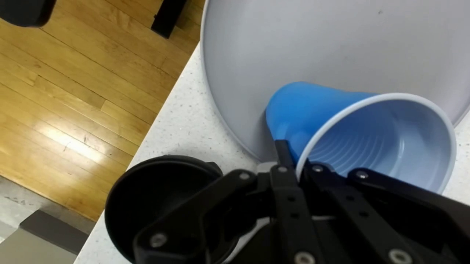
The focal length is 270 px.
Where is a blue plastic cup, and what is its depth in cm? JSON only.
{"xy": [384, 133], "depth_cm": 16.8}
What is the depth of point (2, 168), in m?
1.25
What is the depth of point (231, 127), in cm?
27.0
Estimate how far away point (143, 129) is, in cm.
120.6
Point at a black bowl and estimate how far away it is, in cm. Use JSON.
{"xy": [157, 184], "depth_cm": 25.3}
